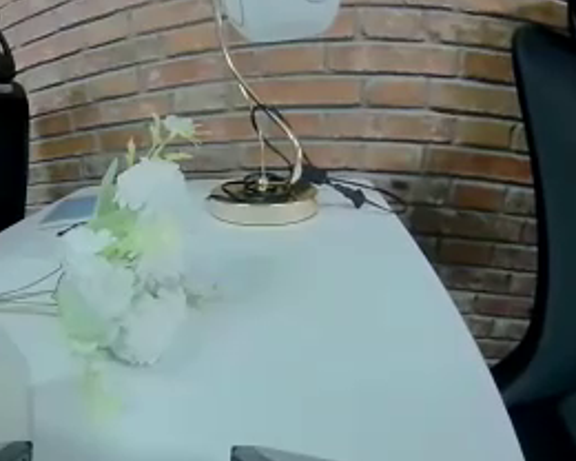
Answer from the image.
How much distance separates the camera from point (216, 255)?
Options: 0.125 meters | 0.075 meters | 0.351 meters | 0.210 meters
0.351 meters
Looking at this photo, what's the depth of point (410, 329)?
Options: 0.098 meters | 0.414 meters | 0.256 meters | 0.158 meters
0.256 meters
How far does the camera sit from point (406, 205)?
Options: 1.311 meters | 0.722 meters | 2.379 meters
0.722 meters
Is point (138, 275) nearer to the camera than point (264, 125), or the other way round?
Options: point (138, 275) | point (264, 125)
point (138, 275)
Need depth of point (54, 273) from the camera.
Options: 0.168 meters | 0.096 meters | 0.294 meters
0.294 meters
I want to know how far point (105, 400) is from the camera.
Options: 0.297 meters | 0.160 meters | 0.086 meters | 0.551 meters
0.160 meters
